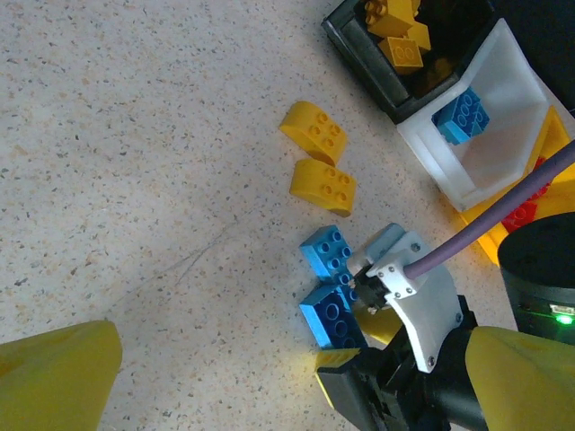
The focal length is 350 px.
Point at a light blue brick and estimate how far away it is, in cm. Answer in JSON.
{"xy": [326, 309], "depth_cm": 27.6}
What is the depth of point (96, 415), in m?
0.08
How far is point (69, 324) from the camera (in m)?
0.21
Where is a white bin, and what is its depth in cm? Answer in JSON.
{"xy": [509, 93], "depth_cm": 42.3}
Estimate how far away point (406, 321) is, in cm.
20.0
